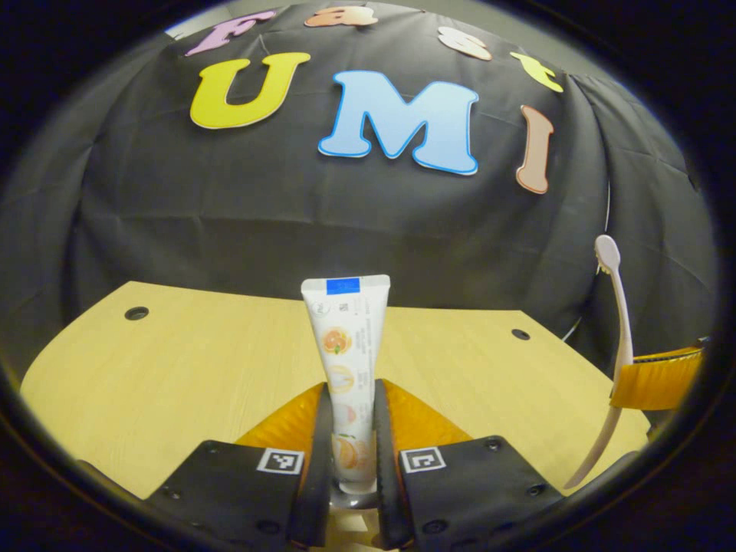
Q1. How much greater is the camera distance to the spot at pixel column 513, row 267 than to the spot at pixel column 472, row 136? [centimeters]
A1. 15.0

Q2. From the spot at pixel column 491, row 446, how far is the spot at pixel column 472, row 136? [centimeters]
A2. 71.3

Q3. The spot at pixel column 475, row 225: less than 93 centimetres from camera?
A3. Yes.

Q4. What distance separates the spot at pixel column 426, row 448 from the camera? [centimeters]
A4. 6.6

